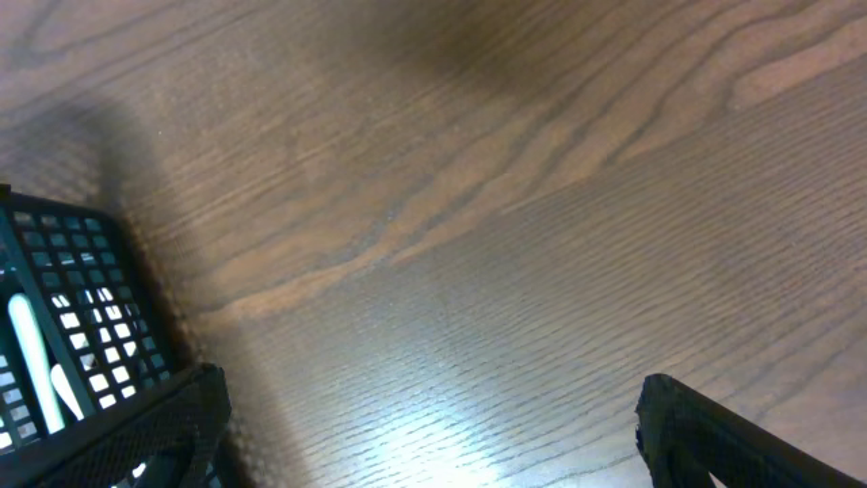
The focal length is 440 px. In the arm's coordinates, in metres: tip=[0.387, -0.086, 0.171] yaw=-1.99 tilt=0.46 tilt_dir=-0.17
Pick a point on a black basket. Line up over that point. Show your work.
Black basket: at (68, 265)
Spot straight below the gripper: (466, 304)
Gap right in the image ≈ -0.217 m
Gap up in the image ≈ 0.023 m
Image right, in the arm's axes = (cos(yaw), sin(yaw)) = (cos(-1.99), sin(-1.99)) = (-0.407, -0.913)
Image up, in the arm's axes = (-sin(yaw), cos(yaw)) = (0.913, -0.407)
Move = gap right × image right + gap up × image up = -0.217 × (-0.407, -0.913) + 0.023 × (0.913, -0.407) = (0.109, 0.189) m
New position = tip + move = (0.387, -0.086) + (0.109, 0.189) = (0.496, 0.103) m
Length of the move = √(0.109² + 0.189²) = 0.218 m
Lined up before moving (within 0.02 m)? 0.218 ≥ 0.02, so no
